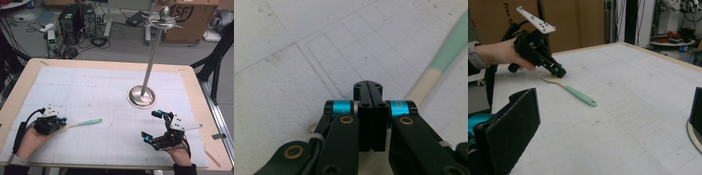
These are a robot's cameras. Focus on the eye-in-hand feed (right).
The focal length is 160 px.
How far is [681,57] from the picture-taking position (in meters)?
2.167

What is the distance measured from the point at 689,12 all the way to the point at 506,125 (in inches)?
134.11

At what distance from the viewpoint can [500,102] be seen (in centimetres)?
35.0

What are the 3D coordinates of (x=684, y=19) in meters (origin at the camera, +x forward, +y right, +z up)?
(3.022, 1.987, 1.374)

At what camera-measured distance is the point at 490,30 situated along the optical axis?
5.368 feet

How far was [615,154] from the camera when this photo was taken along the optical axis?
0.677 ft

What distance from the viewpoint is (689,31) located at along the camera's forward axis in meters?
2.664

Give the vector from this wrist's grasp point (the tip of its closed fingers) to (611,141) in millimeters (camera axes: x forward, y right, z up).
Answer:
(116, 20, -72)

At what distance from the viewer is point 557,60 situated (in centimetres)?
58.3

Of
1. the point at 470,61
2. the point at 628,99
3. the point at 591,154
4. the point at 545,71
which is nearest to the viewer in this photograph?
the point at 591,154

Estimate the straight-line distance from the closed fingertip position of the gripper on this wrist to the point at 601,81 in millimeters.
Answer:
294

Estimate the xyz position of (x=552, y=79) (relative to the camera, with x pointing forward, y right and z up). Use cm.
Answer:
(42.4, -8.4, 2.0)

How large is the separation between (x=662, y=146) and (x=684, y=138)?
3.8cm

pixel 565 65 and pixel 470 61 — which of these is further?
pixel 565 65

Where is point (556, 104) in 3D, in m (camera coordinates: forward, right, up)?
(0.324, -0.057, -0.034)

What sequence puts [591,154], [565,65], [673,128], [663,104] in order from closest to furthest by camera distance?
[591,154]
[673,128]
[663,104]
[565,65]

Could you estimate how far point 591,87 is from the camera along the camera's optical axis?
38.1cm

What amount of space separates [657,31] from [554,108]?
3191 mm

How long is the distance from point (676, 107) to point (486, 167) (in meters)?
0.306

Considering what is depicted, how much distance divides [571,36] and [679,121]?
5.702ft

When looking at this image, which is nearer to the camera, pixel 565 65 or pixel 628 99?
pixel 628 99

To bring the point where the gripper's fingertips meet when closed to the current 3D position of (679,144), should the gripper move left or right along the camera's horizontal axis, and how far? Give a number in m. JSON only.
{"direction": "right", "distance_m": 0.114}

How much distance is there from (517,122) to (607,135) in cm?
18.7

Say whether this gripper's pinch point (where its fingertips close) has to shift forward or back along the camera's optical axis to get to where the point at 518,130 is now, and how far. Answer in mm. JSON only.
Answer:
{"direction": "back", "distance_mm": 39}

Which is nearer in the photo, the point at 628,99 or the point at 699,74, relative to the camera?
the point at 628,99

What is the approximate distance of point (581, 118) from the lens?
27.9 centimetres

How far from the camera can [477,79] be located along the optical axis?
76.97 inches
